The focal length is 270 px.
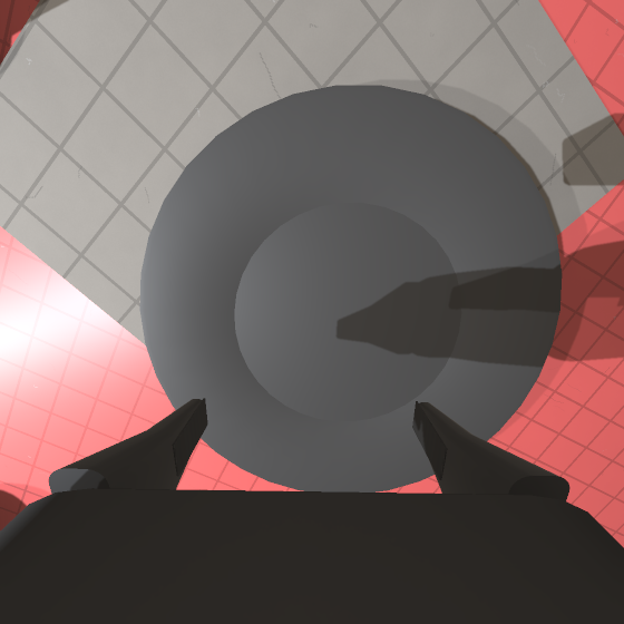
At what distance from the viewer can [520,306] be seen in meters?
0.17

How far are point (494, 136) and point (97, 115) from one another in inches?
8.86

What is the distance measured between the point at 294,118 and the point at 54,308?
0.658ft

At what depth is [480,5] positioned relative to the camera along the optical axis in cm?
14.6

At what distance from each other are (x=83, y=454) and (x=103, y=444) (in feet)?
0.07

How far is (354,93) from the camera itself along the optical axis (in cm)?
14.3

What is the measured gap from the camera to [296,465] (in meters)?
0.20

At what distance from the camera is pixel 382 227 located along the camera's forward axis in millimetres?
170

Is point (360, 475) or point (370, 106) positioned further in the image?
point (360, 475)

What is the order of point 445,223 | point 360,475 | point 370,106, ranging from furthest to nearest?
1. point 360,475
2. point 445,223
3. point 370,106

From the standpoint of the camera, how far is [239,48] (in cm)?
15.0

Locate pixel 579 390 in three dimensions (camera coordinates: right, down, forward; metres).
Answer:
(0.201, 0.059, 0.203)

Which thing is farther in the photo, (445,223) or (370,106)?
(445,223)

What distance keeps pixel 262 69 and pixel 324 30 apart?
3.9 cm

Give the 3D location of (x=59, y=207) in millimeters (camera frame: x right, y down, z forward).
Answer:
(-158, -65, 170)

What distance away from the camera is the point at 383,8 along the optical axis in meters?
0.15

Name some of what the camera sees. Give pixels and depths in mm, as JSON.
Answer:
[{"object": "plate", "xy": [349, 285], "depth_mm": 178}]

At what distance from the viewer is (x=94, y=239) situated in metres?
0.17
